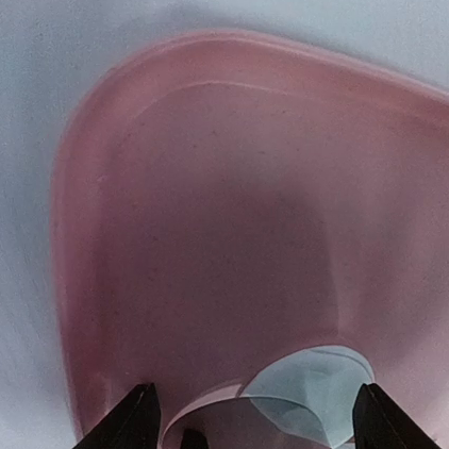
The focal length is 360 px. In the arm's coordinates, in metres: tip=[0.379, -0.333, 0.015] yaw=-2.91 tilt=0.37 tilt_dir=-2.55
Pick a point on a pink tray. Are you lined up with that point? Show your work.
Pink tray: at (268, 197)
Spot straight below the gripper: (253, 382)
Error right in the picture ≈ 0.004 m
Error up in the picture ≈ 0.057 m
Picture right, in the arm's axes = (cos(yaw), sin(yaw)) = (cos(-2.91), sin(-2.91)) = (-0.973, -0.230)
Picture up, in the arm's axes = (-sin(yaw), cos(yaw)) = (0.230, -0.973)
Move = error right × picture right + error up × picture up = 0.004 × (-0.973, -0.230) + 0.057 × (0.230, -0.973) = (0.009, -0.056) m
New position = tip + move = (0.379, -0.333) + (0.009, -0.056) = (0.388, -0.389) m
Length of the move = √(0.009² + (-0.056)²) = 0.057 m
Lined up (within 0.02 m)? 0.057 ≥ 0.02, so no
